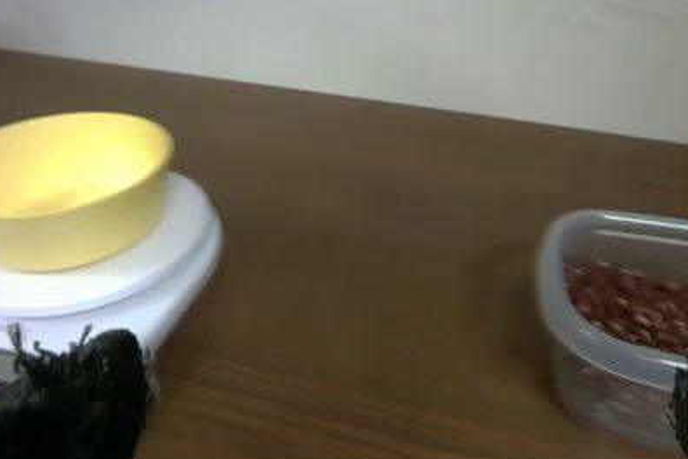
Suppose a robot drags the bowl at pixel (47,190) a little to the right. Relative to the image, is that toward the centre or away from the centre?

toward the centre

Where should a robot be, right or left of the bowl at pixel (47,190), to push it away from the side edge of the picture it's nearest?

left

